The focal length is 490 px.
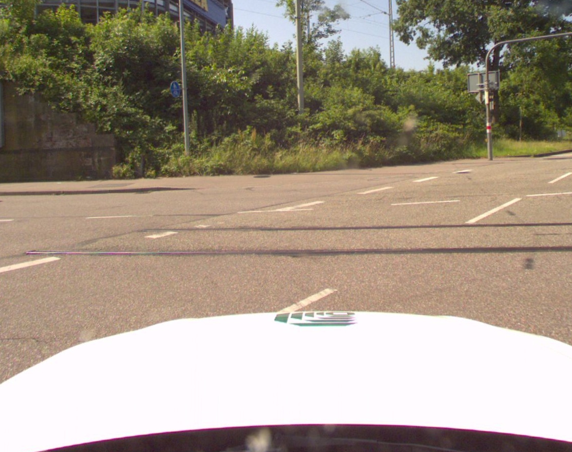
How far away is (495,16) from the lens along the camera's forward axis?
31660 millimetres

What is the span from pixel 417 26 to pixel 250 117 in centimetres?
2408

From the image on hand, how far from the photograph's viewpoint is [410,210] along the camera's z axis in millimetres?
9130

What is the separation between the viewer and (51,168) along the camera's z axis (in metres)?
18.9

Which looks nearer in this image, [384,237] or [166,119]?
[384,237]

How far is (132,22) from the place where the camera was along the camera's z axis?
80.4 ft

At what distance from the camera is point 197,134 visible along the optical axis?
19.7 metres

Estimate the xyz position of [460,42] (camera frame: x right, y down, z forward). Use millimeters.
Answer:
(14124, -14346, 37042)

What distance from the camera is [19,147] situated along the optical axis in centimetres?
1907

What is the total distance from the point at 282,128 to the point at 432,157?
7.63m

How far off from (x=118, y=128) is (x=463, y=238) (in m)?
15.8

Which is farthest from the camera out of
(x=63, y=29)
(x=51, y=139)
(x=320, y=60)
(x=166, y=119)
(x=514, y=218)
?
(x=320, y=60)

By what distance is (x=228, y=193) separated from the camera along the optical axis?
1364 cm

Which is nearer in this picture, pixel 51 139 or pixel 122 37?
pixel 51 139

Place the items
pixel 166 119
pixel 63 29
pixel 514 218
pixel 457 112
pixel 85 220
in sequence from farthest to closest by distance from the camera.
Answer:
pixel 457 112 > pixel 63 29 > pixel 166 119 > pixel 85 220 > pixel 514 218

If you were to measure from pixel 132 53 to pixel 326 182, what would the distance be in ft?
35.4

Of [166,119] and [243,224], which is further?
[166,119]

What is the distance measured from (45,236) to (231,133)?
41.1ft

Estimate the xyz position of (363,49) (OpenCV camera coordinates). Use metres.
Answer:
(6.43, -14.24, 38.50)

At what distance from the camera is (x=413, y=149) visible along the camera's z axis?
2224cm

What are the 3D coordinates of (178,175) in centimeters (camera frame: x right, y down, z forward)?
(-387, -184, 1808)

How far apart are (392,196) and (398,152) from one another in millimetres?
10423

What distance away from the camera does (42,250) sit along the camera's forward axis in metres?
7.39
